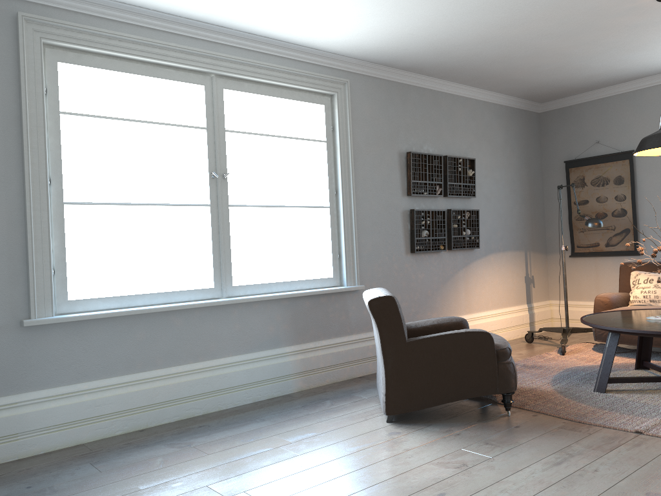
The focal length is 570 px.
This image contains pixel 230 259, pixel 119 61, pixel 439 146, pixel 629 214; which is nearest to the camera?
pixel 119 61

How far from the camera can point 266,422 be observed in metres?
3.68

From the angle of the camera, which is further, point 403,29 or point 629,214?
point 629,214

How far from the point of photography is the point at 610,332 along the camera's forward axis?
3985 millimetres

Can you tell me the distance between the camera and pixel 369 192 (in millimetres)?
5119

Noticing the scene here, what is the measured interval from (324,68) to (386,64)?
2.17ft

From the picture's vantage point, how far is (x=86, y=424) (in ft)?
11.4

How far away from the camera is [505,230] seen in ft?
21.2

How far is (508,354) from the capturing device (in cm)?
355

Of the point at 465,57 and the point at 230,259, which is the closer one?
the point at 230,259

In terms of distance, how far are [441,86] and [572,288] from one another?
2.90 meters

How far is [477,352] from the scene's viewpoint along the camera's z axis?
3.50 meters

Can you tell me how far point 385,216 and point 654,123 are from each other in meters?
3.17

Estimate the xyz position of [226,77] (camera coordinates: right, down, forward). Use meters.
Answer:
(-0.78, -1.25, 4.30)

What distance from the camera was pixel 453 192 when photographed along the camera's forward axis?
5.79 meters

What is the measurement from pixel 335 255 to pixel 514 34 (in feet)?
7.53

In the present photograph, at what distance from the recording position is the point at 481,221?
6164 mm

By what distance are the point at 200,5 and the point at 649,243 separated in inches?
200

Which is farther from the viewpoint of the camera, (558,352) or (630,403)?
(558,352)

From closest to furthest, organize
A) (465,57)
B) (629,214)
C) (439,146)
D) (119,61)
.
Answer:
(119,61) → (465,57) → (439,146) → (629,214)

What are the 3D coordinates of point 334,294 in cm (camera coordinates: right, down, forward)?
(3, 42, 481)

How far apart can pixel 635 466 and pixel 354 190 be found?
298cm

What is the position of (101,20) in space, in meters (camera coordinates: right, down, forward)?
(-1.47, -1.43, 3.66)
